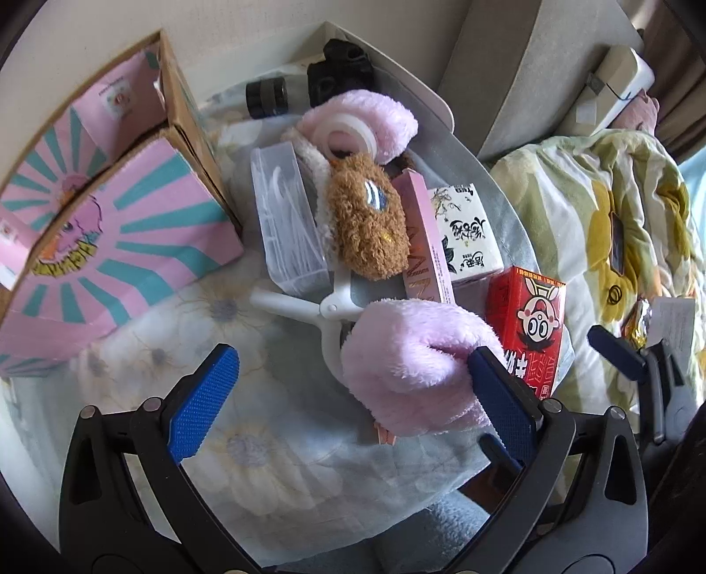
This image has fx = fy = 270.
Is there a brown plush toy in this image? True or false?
true
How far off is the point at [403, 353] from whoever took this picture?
9.9 cm
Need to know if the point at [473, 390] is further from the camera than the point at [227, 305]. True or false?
false
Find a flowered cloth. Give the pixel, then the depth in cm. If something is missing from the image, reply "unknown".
[199, 309], 16.8 cm
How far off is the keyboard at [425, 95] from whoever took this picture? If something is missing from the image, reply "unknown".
unknown
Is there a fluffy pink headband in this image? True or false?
true
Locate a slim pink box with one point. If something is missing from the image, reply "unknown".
[426, 239]
